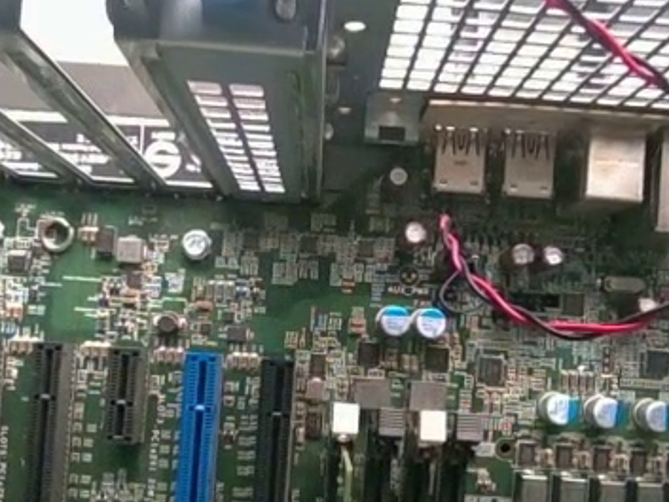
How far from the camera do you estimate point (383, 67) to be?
160 millimetres

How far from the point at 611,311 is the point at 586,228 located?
2.4 centimetres

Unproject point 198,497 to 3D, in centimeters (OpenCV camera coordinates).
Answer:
(-3.6, 6.6, 19.3)

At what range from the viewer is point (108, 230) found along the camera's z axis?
0.206m

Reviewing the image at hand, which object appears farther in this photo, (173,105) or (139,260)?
(139,260)

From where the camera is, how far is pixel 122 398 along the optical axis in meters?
0.195

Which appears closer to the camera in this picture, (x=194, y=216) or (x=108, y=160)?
(x=108, y=160)

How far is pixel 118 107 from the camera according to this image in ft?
0.448

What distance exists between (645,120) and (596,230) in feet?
0.128

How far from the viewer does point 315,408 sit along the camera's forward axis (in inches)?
7.97

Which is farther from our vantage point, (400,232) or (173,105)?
(400,232)

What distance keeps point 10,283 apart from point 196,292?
0.171 feet

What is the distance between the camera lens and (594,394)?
0.671 feet

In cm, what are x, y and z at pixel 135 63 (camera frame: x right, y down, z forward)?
(-2.9, -2.7, 10.9)

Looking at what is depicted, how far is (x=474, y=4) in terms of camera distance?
130 millimetres

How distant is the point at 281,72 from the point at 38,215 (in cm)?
12.5

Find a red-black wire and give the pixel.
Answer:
[650, 74]

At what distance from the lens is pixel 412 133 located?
0.188 meters

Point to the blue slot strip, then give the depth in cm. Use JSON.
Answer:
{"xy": [194, 499], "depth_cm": 19.3}
